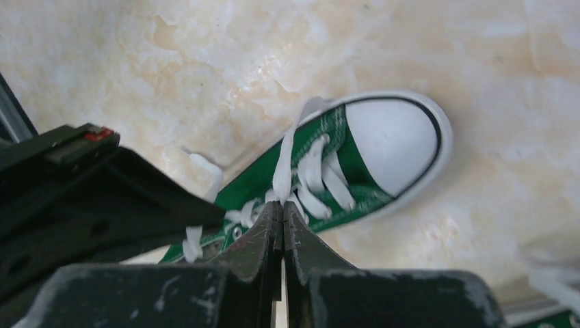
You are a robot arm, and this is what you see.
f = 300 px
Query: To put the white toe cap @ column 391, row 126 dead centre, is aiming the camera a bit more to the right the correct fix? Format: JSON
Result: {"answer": "yes"}
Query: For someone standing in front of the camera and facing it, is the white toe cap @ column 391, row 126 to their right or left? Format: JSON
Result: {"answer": "left"}
